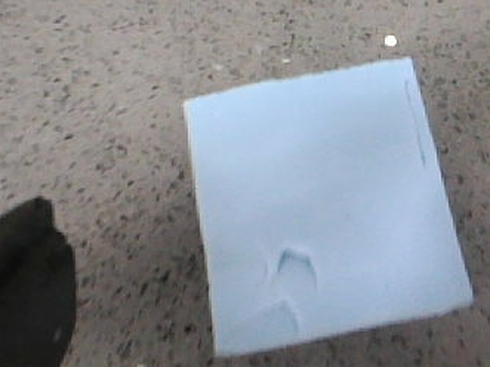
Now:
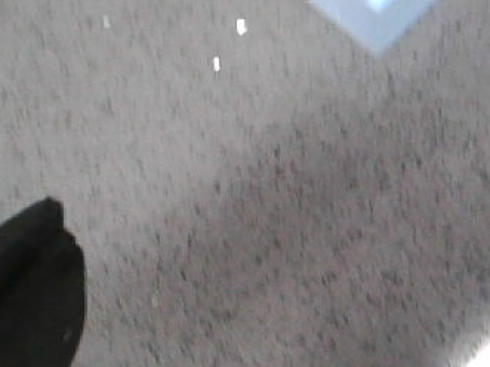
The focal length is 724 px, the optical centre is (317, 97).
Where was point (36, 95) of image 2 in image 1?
hidden
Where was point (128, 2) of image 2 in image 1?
[433, 27]
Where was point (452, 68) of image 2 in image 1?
out of view
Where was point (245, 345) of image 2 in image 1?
out of view
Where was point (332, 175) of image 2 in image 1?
out of view
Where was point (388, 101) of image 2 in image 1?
out of view
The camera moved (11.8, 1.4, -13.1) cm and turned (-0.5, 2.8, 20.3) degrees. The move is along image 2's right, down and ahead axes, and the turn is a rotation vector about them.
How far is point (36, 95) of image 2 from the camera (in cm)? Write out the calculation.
Match in image 1: hidden, so can't triangulate
Estimated depth ≈ 37.3 cm
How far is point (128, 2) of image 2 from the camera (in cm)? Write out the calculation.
Match in image 1: (433, 27)
Lens distortion: small
With the camera's turn undone = (433, 27) rotated by (0.5, -2.8, -20.3) degrees = (365, -8)
Shift in x = 365 - 128 = 237 px
Pixels from centre = 365 - 317 = 48 px
Depth = (focal length * move right - pixels from centre * move ahead) / shift = (724 * 11.8 - 48 * (-13.1)) / 237 = (8543.2 - (-628.8)) / 237 = 9172 / 237 = 38.7 cm
